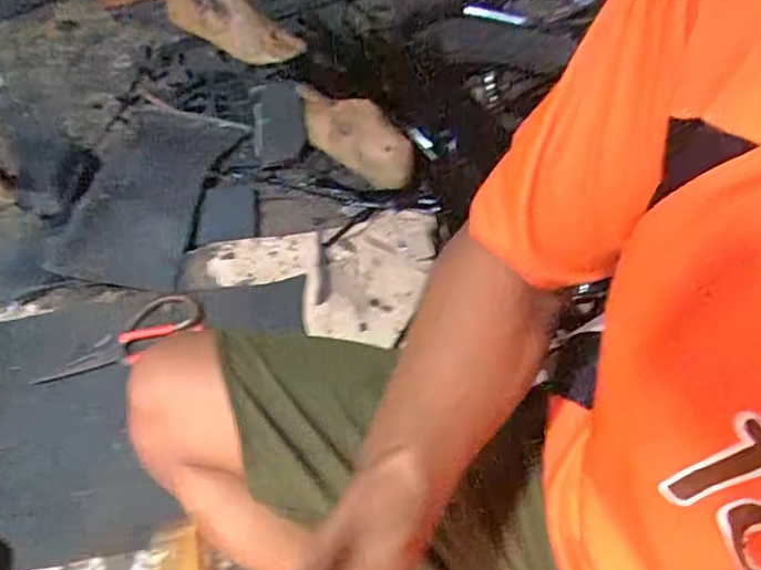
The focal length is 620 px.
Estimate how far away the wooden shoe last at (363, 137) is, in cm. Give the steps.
Endpoints: (298, 89), (414, 169)
Physical size ~ 19.4 cm
Size in pixels = sqrt((414 - 298)**2 + (169 - 89)**2) = 141 px
Depth = focal length * physical size / size in pixels = 620 * 19.4 / 141 = 85.3 cm
